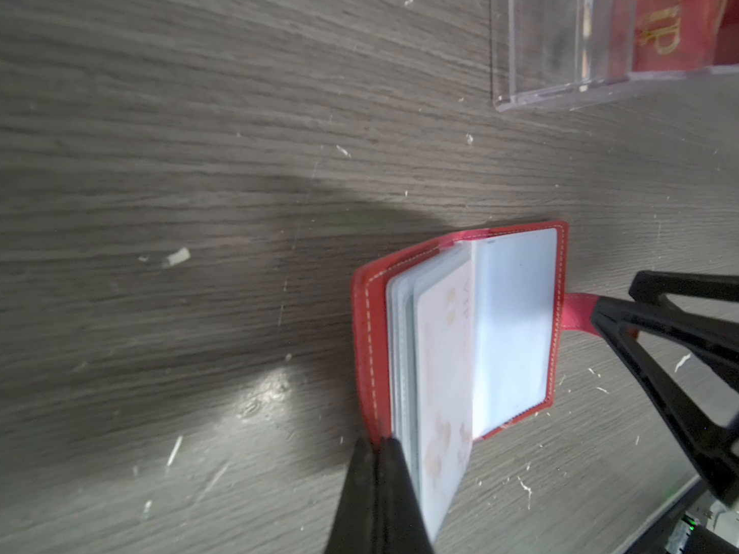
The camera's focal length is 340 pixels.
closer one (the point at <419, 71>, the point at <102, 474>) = the point at <102, 474>
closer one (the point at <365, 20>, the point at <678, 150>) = the point at <365, 20>
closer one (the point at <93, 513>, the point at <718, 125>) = the point at <93, 513>
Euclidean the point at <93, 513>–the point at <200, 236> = 8.0 cm
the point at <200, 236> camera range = 10.1 cm
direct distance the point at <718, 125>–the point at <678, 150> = 7.6 cm
